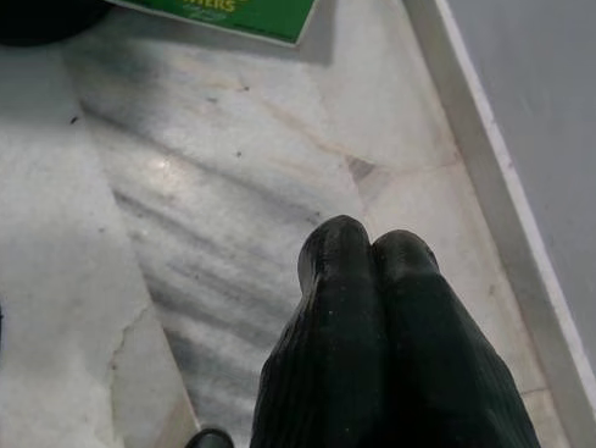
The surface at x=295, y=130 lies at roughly 68.7 centimetres from the camera.
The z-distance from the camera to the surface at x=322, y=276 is 7.4 centimetres.
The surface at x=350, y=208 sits 68.3 centimetres from the camera.
